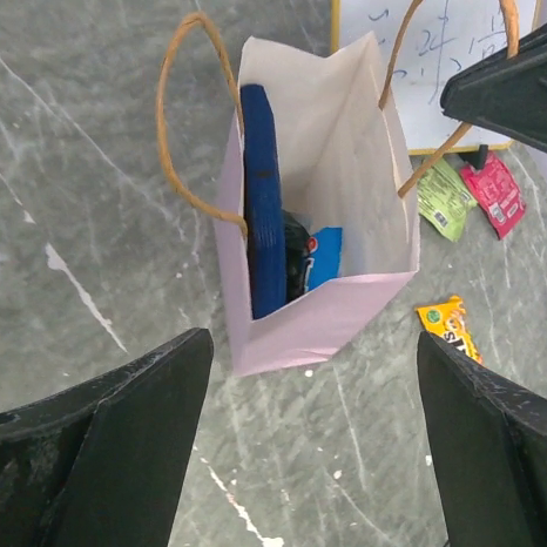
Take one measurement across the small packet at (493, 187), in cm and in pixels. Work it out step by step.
True span ≈ 8.6 cm
Opposite edges: (482, 169), (516, 223)
Span in pixels = √((516 - 482)² + (223 - 169)²) = 64 px
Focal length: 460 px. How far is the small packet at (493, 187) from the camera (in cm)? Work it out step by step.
Distance = focal length · true span / span in pixels = 460 · 8.6 / 64 = 61.8 cm
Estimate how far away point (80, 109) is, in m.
0.38
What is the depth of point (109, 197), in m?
0.38
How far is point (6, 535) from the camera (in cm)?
6.1
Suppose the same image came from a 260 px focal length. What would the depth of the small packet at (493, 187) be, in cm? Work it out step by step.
Distance = focal length · true span / span in pixels = 260 · 8.6 / 64 = 34.9 cm
